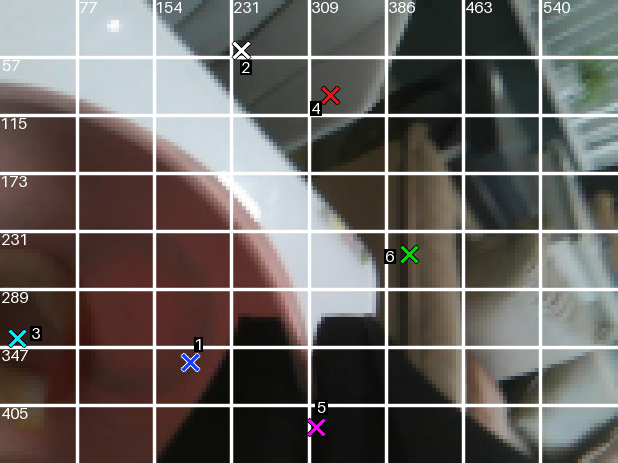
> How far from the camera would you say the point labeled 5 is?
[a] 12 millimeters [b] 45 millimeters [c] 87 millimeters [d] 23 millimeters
[c]
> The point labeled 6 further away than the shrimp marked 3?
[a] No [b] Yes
[b]
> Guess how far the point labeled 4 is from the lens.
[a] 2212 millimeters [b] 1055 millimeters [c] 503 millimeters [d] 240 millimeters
[b]
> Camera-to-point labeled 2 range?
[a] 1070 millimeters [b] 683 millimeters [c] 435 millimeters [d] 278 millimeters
[a]
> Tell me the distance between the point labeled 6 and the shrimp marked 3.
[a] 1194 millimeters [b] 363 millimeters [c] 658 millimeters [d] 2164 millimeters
[a]
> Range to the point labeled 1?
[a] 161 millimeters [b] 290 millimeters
[a]
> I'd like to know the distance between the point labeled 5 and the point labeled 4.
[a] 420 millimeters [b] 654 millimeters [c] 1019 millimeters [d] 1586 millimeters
[c]
